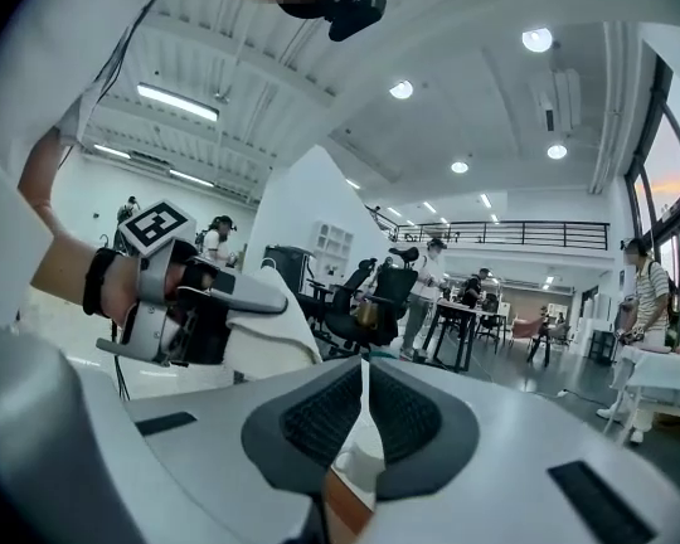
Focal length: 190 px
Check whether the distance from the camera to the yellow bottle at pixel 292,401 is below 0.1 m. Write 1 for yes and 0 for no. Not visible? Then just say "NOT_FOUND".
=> NOT_FOUND
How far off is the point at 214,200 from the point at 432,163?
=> 6.79 m
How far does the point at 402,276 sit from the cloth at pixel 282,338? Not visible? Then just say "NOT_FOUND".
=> 1.74 m
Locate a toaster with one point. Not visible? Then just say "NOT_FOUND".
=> NOT_FOUND
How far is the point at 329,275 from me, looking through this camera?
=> 4.51 m
